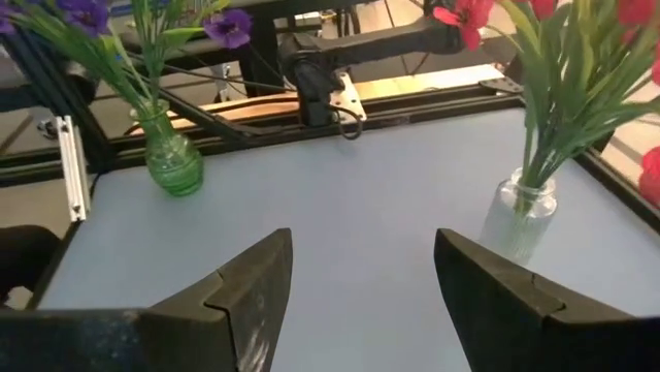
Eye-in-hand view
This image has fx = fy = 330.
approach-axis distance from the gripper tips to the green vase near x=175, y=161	34.3 centimeters.
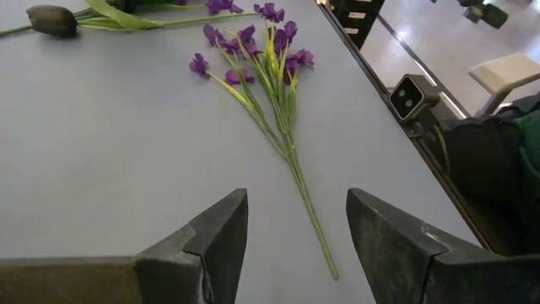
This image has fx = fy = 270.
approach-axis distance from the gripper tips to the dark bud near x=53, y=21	25.6 centimeters.
